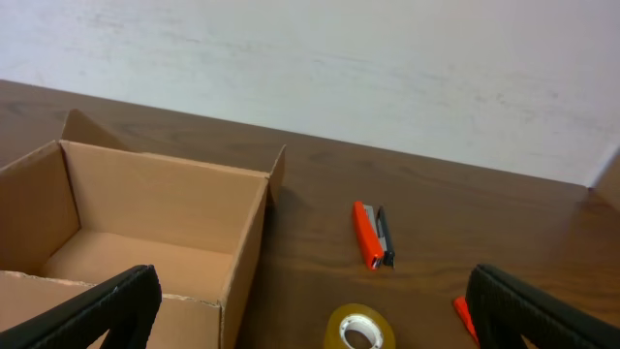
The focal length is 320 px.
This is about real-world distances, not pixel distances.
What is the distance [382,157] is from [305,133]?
15.5cm

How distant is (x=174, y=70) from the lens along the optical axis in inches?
22.78

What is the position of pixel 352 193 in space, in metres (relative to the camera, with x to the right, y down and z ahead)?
(0.067, 0.030, 0.468)

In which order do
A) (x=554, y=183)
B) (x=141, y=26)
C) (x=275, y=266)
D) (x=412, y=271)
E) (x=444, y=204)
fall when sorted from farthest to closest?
(x=554, y=183)
(x=141, y=26)
(x=444, y=204)
(x=412, y=271)
(x=275, y=266)

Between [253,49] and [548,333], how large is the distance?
56.2 cm

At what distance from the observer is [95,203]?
1.004 feet

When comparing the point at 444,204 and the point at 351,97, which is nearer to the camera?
the point at 444,204

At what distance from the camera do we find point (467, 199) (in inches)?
20.00

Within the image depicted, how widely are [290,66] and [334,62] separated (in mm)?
79

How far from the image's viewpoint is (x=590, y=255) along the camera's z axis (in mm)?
430

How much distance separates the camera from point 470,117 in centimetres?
58.6

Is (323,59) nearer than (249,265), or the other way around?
(249,265)

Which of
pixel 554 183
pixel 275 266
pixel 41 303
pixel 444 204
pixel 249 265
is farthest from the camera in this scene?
pixel 554 183

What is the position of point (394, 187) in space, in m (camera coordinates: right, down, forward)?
(0.140, 0.023, 0.503)

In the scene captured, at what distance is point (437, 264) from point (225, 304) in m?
0.274

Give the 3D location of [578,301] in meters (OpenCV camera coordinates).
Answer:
(0.305, 0.143, 0.349)

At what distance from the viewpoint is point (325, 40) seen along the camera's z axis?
1.760 ft

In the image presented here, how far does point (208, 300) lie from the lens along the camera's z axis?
0.906ft

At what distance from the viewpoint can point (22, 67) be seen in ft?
2.027

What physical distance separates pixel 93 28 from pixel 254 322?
0.593 metres

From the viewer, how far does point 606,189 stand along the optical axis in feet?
1.963

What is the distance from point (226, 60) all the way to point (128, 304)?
54.7 centimetres

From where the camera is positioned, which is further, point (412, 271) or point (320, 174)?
point (320, 174)
